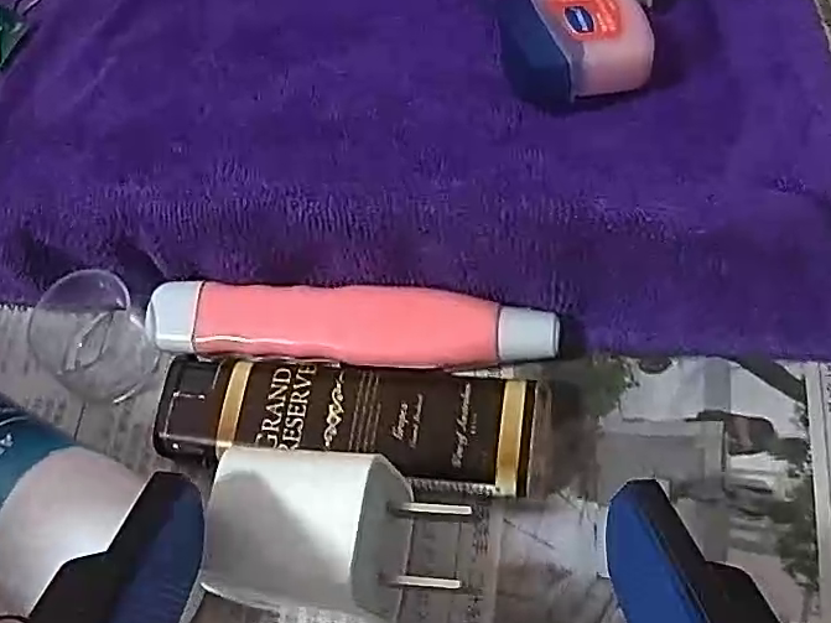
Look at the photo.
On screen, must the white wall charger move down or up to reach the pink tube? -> up
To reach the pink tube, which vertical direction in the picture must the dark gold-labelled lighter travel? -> up
